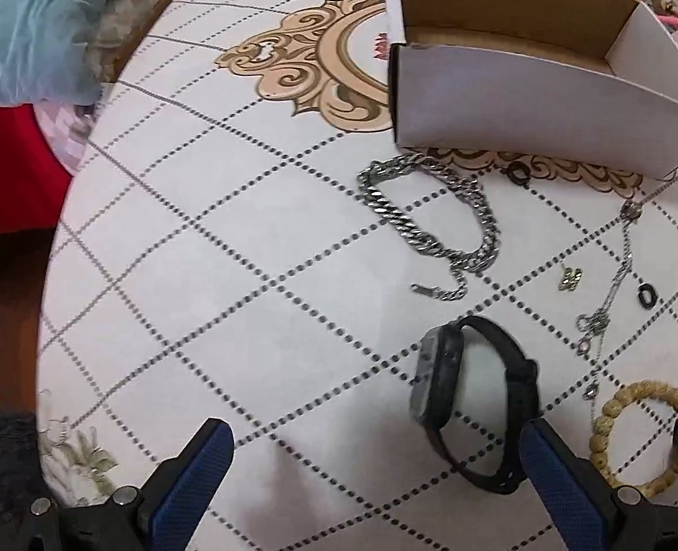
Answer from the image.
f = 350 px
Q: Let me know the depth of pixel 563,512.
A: Approximately 63 millimetres
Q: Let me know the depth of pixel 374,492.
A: Approximately 134 millimetres
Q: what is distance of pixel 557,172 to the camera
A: Approximately 161 millimetres
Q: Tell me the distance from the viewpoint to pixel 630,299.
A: Approximately 137 millimetres
